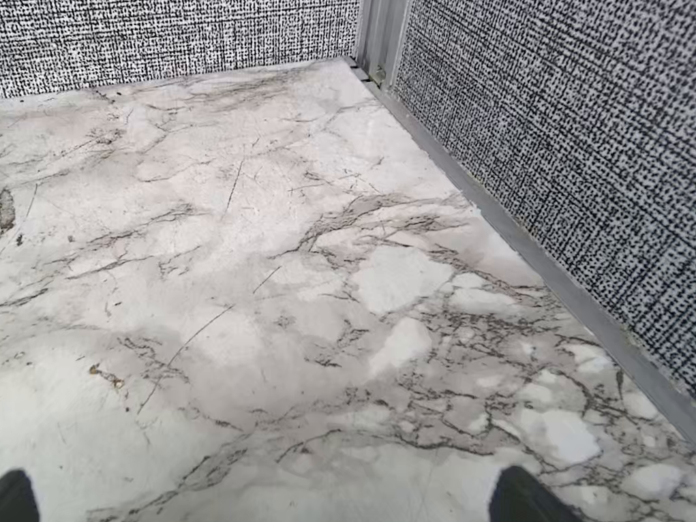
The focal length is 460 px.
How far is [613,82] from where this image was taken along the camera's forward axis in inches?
11.80

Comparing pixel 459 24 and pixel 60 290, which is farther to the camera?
pixel 459 24

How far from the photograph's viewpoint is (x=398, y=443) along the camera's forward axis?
0.20 metres

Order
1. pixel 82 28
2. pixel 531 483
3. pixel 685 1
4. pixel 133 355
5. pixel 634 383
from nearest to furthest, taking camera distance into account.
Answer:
pixel 531 483 → pixel 133 355 → pixel 634 383 → pixel 685 1 → pixel 82 28

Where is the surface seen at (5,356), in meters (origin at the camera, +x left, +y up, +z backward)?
(0.162, -0.042, -0.191)

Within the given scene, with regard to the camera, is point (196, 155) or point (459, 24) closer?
point (196, 155)

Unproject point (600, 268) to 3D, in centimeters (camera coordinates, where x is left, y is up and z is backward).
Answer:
(-15.2, -0.3, -32.3)

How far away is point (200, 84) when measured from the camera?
0.39m

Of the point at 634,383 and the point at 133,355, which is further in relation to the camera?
the point at 634,383

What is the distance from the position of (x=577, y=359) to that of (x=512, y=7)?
0.24 metres

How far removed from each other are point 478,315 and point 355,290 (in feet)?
0.20

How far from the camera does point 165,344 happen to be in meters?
0.21

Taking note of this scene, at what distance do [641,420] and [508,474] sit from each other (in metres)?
0.15

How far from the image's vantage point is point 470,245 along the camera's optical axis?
289 millimetres

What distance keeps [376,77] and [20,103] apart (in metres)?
0.33

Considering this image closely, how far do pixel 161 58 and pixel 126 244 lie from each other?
0.21m

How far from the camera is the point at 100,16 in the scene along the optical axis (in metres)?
0.34

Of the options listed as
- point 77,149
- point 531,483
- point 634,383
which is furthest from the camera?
point 77,149

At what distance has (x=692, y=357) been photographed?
290mm

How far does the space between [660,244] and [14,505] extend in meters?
0.32

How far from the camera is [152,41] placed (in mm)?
369

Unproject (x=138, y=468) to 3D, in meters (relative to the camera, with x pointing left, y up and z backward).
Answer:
(0.084, -0.077, -0.172)

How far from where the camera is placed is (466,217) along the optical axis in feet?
1.01
